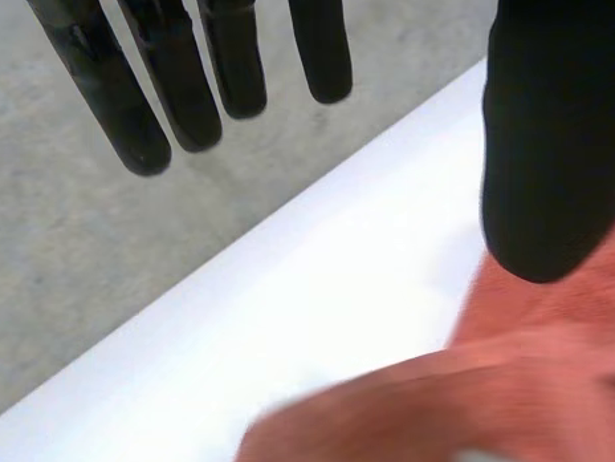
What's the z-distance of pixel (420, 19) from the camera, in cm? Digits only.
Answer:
83.0
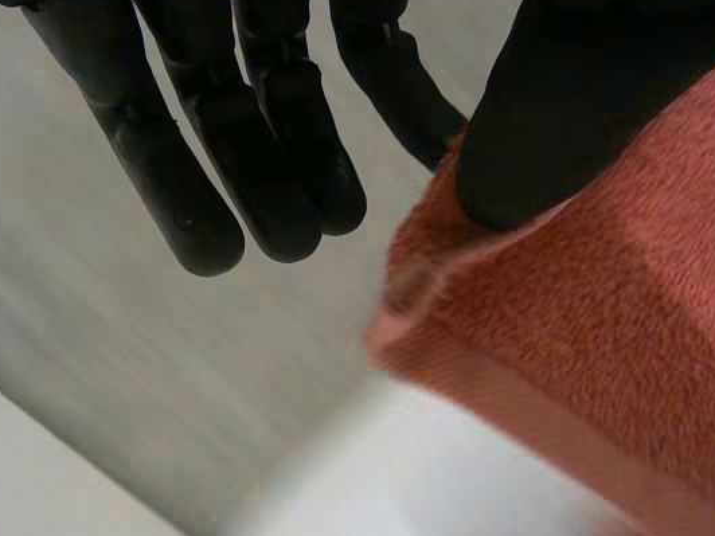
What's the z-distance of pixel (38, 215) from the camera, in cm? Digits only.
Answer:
51.6
